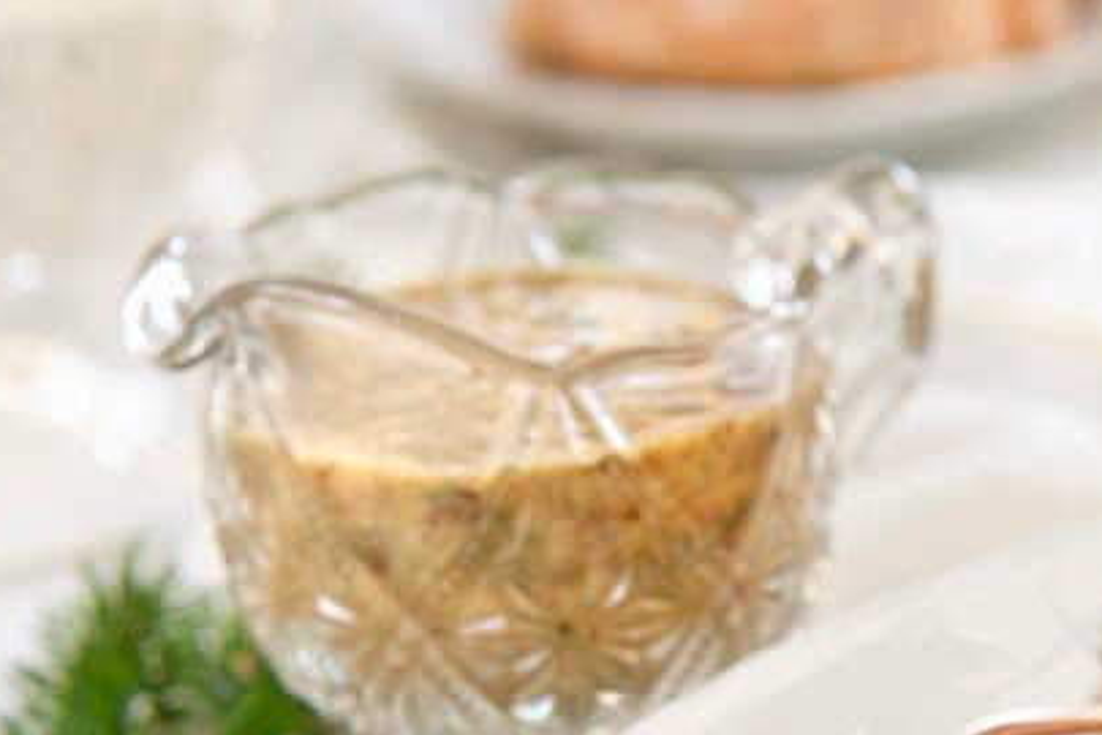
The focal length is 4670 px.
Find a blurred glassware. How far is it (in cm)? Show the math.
Position in the image: (534, 434)
Edge pixels: (216, 524), (929, 325)
Size in the image = √((929 - 216)² + (524 - 325)²) = 740 px
Actual size ≈ 10.7 cm
Distance = focal length · actual size / size in the image = 4670 · 10.7 / 740 = 67.5 cm
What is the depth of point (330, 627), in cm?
67.0
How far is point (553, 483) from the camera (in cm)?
66.2
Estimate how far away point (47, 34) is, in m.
0.801
